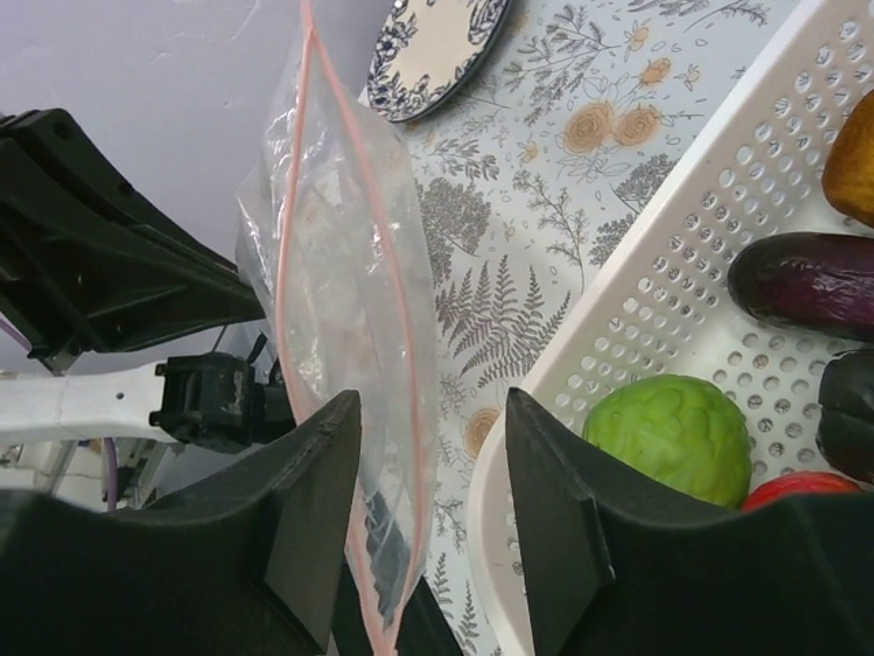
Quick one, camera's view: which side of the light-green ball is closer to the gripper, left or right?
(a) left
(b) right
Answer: a
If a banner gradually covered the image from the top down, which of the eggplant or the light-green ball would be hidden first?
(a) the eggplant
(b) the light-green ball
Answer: a
